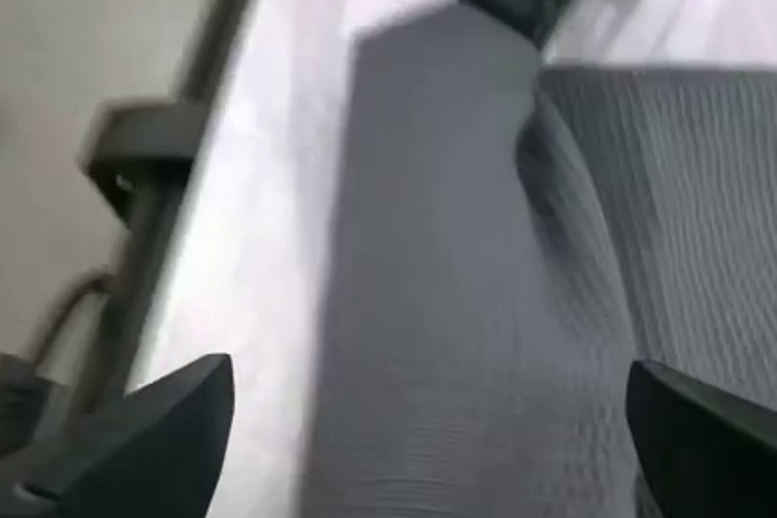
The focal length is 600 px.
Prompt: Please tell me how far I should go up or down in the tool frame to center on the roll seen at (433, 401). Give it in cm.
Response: Move 3 cm down.

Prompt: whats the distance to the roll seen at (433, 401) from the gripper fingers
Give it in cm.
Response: That's about 6 cm.

